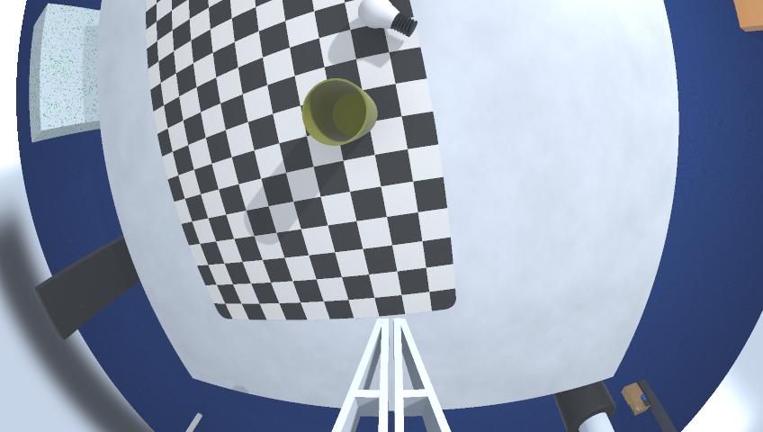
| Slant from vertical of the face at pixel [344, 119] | 90 deg |
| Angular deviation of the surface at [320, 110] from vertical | 2 deg |
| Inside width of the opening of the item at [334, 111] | 4 centimetres |
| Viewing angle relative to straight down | 20 deg |
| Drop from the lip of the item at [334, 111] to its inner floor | 5 centimetres |
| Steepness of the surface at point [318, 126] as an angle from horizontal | 89 deg |
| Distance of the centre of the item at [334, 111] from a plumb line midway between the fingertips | 9 centimetres |
